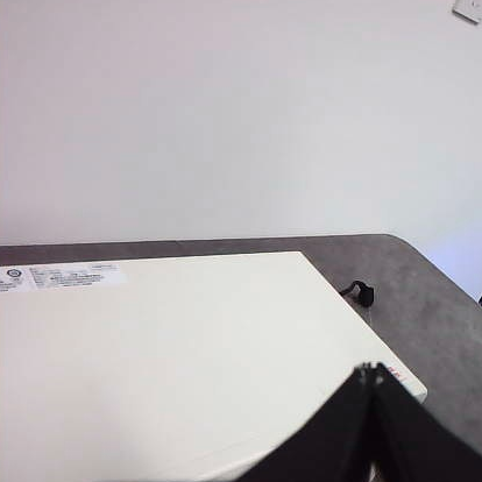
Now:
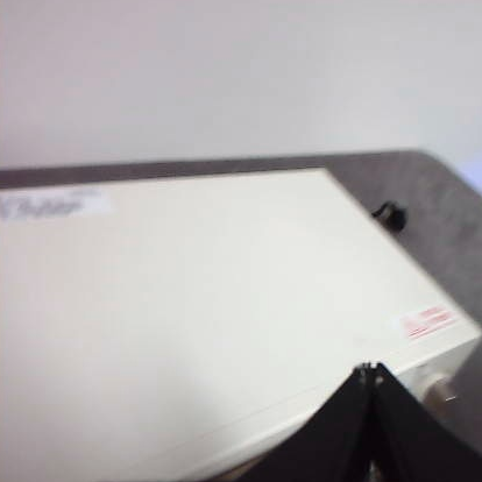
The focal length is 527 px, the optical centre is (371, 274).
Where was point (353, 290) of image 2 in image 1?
[319, 352]
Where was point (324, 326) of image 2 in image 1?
[294, 380]
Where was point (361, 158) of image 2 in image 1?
[335, 241]
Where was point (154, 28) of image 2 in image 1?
[158, 130]
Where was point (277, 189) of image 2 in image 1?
[259, 268]
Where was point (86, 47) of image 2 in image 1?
[98, 144]
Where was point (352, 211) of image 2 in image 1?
[321, 287]
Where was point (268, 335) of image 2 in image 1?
[248, 385]
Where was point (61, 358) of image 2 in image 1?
[84, 396]
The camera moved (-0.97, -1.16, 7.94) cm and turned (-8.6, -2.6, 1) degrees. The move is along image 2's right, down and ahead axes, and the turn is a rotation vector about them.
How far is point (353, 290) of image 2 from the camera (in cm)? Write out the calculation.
In image 1: (319, 352)
Lens distortion: small
Without the rotation = (319, 352) rotated by (8.6, 2.6, -1) degrees = (344, 273)
Disparity in y = 273 - 290 = -17 px
Pixels from centre = 273 - 274 = -1 px
Depth = (focal length · move down - pixels from centre · move ahead) / disparity = (527 · (-1.16) - (-1) · 7.94) / (-17) = (-611.32 - (-7.94)) / (-17) = -603.38 / (-17) = 35.5 cm
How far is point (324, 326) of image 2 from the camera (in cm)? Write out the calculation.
In image 1: (294, 380)
Lens distortion: small
Without the rotation = (294, 380) rotated by (8.6, 2.6, -1) degrees = (321, 300)
Disparity in y = 300 - 326 = -26 px
Pixels from centre = 300 - 274 = 26 px
Depth = (focal length · move down - pixels from centre · move ahead) / disparity = (527 · (-1.16) - 26 · 7.94) / (-26) = (-611.32 - 206.44) / (-26) = -817.76 / (-26) = 31.5 cm
